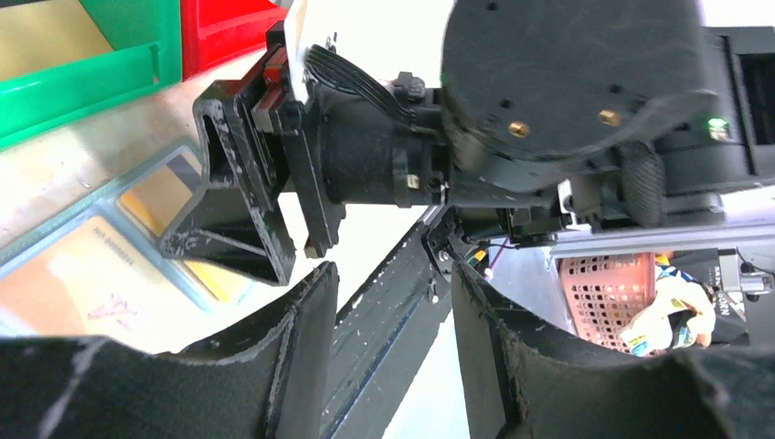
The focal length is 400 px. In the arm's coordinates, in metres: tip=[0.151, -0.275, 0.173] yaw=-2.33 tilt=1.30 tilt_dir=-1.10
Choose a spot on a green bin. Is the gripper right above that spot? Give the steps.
Green bin: pixel (52, 96)
Where the gripper would land: (265, 285)
Gap right in the image ≈ -0.095 m
Gap up in the image ≈ 0.077 m
Image right, in the arm's axes = (cos(yaw), sin(yaw)) = (cos(-2.33), sin(-2.33)) = (-0.688, -0.725)
Image up, in the arm's axes = (-sin(yaw), cos(yaw)) = (0.725, -0.688)
Move = gap right × image right + gap up × image up = -0.095 × (-0.688, -0.725) + 0.077 × (0.725, -0.688) = (0.121, 0.016) m
Target = tip + move = (0.151, -0.275) + (0.121, 0.016) = (0.272, -0.259) m
Length of the move = √(0.121² + 0.016²) = 0.122 m
Lined up (within 0.02 m)? 0.122 ≥ 0.02, so no
